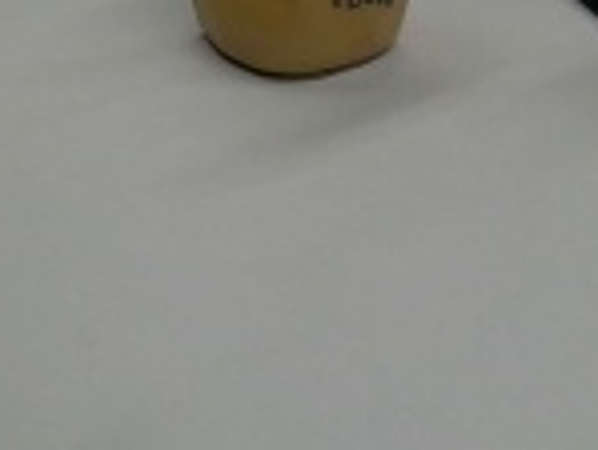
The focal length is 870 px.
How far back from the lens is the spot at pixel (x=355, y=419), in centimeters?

~19.6 centimeters

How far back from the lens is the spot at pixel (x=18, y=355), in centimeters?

~19.9 centimeters

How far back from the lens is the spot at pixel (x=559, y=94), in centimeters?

~33.5 centimeters

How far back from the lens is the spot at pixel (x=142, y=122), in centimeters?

~28.8 centimeters

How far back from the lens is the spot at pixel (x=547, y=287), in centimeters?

~24.1 centimeters

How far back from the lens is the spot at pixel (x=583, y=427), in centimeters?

~20.1 centimeters

